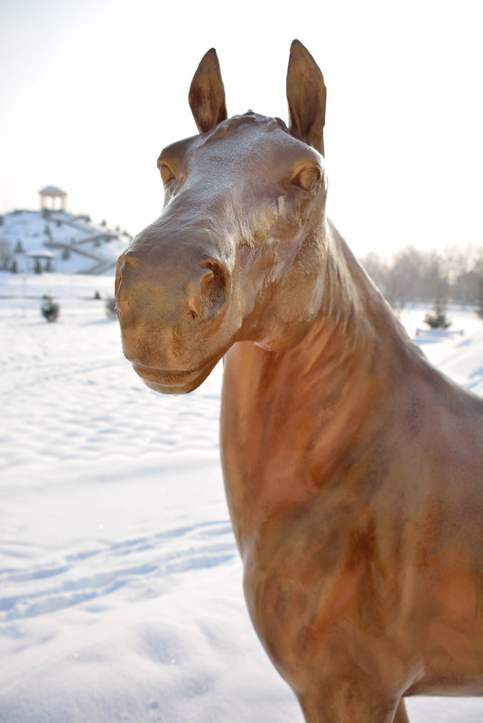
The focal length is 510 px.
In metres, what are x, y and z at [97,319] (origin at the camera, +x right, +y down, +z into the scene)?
(-6.47, -1.90, 22.69)

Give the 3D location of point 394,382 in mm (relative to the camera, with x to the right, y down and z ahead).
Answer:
(399, 54, 1324)

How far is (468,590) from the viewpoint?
1.21m

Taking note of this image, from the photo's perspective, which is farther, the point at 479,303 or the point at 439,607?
the point at 479,303

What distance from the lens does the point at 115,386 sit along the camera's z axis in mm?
9398

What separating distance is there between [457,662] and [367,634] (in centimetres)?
28

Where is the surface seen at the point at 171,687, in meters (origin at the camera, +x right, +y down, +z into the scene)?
(-0.33, 1.52, 2.36)

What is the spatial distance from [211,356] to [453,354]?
43.2ft

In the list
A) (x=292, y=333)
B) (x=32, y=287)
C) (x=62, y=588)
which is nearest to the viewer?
(x=292, y=333)

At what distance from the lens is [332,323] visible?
4.16 feet

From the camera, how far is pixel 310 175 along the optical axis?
1107 millimetres

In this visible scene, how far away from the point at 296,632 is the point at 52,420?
6408 millimetres

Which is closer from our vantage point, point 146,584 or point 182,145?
point 182,145

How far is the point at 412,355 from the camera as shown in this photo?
1386 mm

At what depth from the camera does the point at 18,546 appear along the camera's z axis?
3.87 meters

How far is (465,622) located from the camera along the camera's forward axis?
1220 mm

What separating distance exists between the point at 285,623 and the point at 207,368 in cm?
68

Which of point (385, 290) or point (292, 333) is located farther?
point (385, 290)

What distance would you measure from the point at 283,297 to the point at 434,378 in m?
0.55

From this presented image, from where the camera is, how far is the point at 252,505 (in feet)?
4.44

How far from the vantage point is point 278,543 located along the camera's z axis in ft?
4.09

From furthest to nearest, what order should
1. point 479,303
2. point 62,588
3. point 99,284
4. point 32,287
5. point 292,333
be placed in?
point 99,284 > point 32,287 > point 479,303 > point 62,588 > point 292,333

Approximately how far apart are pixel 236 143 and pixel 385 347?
25.2 inches
